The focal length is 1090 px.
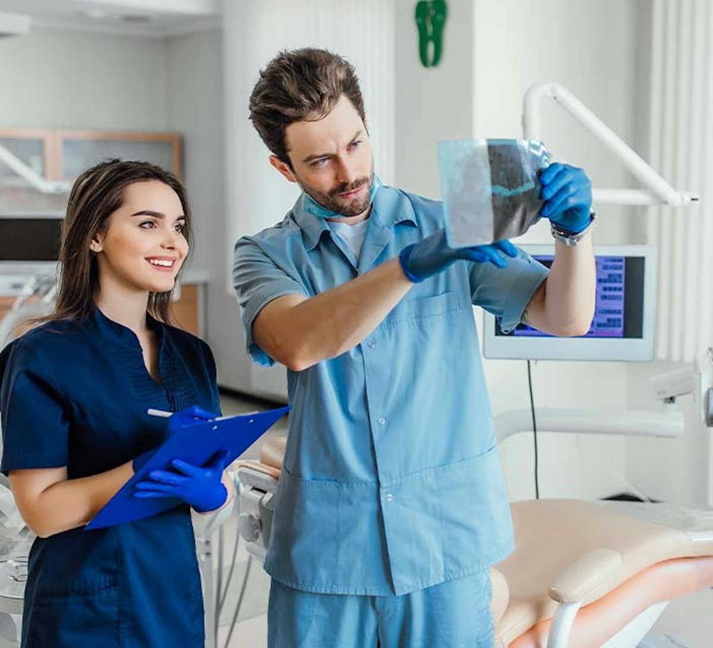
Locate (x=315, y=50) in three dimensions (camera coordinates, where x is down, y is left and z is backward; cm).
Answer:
(-36, 5, -142)

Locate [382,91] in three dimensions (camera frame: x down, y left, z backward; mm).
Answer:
(-1004, -112, -4703)

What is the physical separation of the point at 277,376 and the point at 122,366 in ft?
14.3

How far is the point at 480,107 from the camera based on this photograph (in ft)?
10.8

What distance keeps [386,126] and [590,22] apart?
1275 millimetres

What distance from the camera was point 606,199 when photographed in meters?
2.58

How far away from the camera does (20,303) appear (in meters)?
4.45

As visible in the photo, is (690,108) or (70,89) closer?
(690,108)

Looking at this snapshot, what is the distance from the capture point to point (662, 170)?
3.58 m

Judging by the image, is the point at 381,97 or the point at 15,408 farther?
the point at 381,97

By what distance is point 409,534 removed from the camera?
1422 millimetres

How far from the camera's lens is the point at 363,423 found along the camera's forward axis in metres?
1.43

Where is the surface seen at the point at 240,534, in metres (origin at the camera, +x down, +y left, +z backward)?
(0.41, 0.23, -2.12)

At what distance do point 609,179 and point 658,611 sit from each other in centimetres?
175

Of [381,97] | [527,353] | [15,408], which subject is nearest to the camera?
[15,408]

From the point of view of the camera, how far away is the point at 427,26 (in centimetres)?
335

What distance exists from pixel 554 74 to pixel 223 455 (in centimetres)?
239

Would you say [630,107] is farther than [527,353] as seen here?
Yes

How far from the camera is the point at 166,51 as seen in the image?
268 inches

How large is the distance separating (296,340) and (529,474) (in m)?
2.51

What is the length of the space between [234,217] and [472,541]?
167 inches

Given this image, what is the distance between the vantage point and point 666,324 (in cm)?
362

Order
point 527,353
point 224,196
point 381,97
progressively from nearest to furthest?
point 527,353, point 381,97, point 224,196
